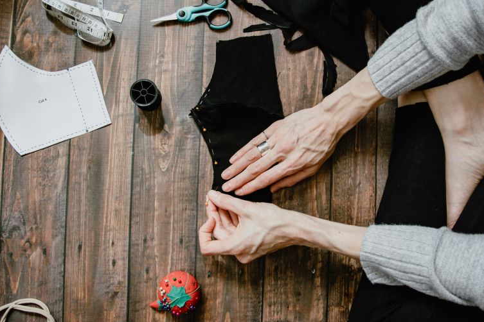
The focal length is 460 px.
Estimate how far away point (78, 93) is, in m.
0.689
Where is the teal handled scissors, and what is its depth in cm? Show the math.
Pixel: (202, 11)
Endpoints: (152, 20), (225, 4)
Size in pixels = √((225 - 152)² + (20 - 4)²) = 75 px
True size ≈ 11.2 cm
Depth = focal length · true size / size in pixels = 460 · 11.2 / 75 = 68.7 cm
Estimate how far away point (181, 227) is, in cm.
68.4
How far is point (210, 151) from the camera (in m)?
0.680
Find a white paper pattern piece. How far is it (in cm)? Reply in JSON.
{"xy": [45, 102], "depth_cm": 68.7}
